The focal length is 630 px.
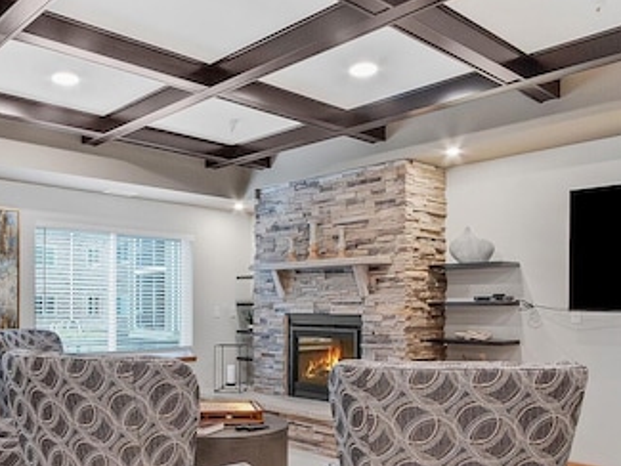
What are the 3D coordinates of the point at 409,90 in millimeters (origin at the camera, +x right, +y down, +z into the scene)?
(680, -991, 4688)

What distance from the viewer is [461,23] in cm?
351

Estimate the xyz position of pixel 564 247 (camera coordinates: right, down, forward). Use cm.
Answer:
(194, 13, 514)

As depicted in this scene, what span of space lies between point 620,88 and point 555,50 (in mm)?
624

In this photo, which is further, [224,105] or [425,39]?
[224,105]

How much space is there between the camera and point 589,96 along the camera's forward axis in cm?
448

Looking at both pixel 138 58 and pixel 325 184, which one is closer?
pixel 138 58

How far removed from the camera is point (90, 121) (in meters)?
4.94

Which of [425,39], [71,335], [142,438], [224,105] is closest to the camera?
[142,438]

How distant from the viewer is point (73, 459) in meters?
2.07

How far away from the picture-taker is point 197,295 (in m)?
7.03

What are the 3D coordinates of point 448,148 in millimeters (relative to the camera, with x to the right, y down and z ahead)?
(1067, -657, 5252)

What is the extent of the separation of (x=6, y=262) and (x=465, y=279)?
4057 millimetres

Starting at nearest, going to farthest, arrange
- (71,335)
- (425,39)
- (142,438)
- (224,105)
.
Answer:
1. (142,438)
2. (425,39)
3. (224,105)
4. (71,335)

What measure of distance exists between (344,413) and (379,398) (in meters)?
0.14

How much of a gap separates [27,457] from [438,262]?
4.22 meters

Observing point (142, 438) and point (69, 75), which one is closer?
point (142, 438)

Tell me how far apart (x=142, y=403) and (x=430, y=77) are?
318 centimetres

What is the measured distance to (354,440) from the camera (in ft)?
6.52

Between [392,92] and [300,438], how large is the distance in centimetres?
298

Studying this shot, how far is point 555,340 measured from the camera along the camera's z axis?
510 cm

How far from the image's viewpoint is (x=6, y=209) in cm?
540

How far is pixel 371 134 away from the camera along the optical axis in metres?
5.50
